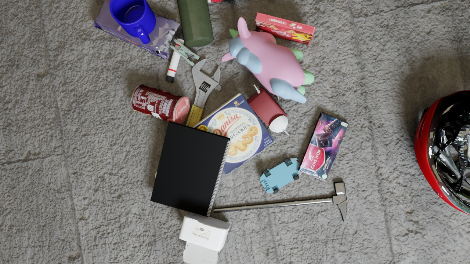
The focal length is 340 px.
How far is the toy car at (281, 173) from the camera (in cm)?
81.8
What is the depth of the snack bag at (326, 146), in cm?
80.7
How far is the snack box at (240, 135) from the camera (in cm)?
81.0
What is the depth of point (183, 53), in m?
0.811
